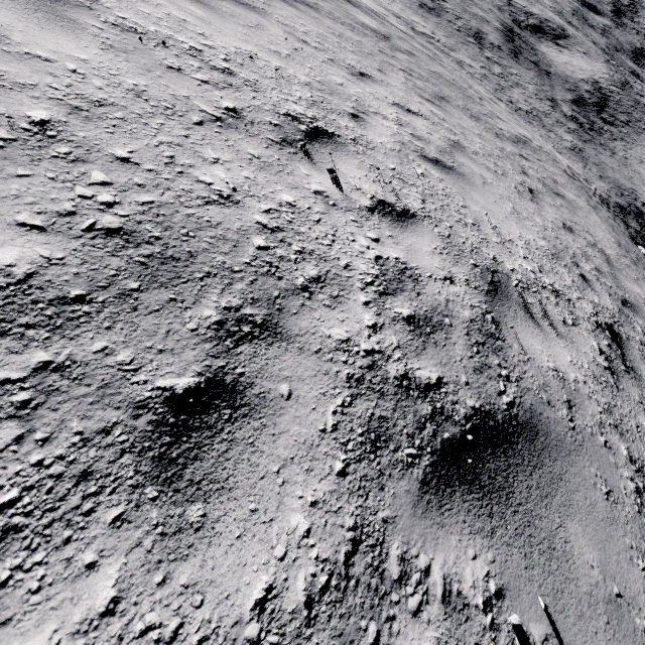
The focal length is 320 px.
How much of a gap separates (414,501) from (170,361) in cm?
108

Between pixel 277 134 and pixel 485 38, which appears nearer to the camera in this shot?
pixel 277 134

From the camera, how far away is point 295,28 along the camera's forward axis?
18.6 feet

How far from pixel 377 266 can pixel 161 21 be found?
10.1ft

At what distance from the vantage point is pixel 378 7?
20.9 metres

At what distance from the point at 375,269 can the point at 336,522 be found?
1.45 metres

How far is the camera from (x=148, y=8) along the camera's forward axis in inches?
118

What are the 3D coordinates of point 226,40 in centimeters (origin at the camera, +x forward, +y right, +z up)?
(350, -104, 305)

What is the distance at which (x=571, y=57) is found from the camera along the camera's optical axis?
5659 centimetres

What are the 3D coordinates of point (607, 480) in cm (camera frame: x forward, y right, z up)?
(207, 182, -101)

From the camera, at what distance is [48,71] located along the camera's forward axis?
1692 mm

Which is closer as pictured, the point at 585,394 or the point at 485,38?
the point at 585,394

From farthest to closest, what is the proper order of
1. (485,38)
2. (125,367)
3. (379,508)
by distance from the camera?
(485,38) → (379,508) → (125,367)

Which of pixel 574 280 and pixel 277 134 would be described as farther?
pixel 574 280

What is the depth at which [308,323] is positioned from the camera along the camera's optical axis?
155cm

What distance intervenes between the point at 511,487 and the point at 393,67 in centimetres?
980

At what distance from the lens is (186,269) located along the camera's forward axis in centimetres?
139

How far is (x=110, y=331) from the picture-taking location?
110 cm

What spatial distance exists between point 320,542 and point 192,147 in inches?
82.5

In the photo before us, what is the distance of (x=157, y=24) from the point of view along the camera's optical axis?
283cm

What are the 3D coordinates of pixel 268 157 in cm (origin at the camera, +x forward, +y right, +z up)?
(228, -38, 116)

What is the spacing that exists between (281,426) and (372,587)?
1.92 feet

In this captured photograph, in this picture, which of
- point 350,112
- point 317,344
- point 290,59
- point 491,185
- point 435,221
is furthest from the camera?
point 491,185
